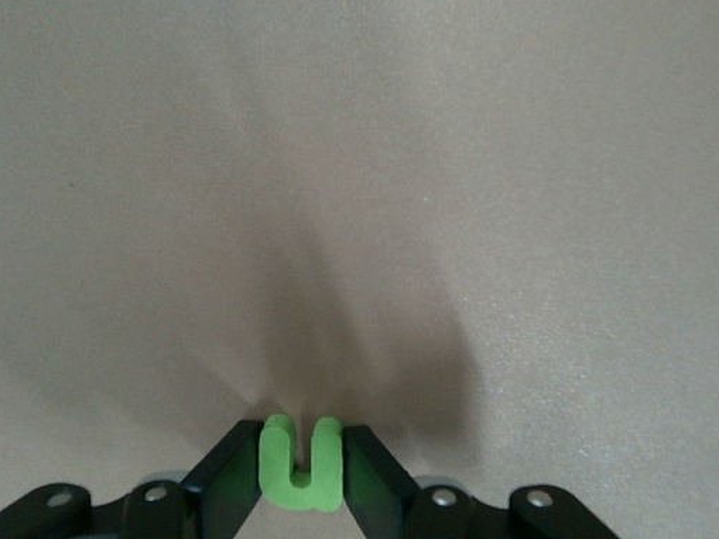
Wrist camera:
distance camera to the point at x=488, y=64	13 cm.
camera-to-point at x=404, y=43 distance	13 cm.
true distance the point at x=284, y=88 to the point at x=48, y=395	11 cm.
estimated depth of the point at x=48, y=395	15 cm.
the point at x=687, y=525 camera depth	15 cm.
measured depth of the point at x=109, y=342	15 cm.
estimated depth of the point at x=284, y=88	14 cm.
